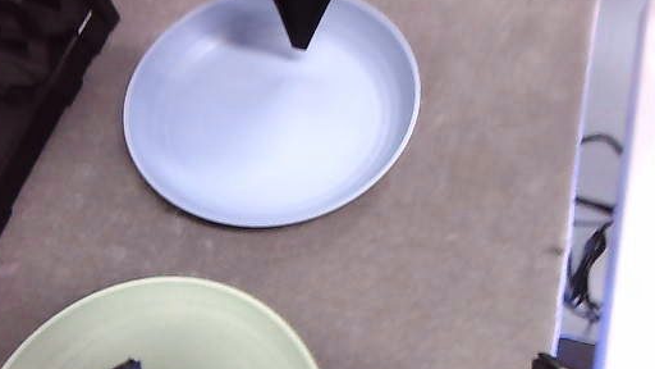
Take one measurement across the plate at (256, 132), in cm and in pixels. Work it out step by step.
True size ≈ 20.1 cm
Opposite edges: (124, 106), (417, 106)
Size in pixels = 417 - 124 = 293 px
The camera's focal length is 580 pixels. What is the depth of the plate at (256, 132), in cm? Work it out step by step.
Distance = focal length × true size / size in pixels = 580 × 20.1 / 293 = 39.8 cm
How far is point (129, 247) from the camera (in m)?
0.382
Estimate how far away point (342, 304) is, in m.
0.352
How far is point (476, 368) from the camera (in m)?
0.329
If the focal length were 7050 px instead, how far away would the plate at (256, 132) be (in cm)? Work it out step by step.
Distance = focal length × true size / size in pixels = 7050 × 20.1 / 293 = 483.6 cm
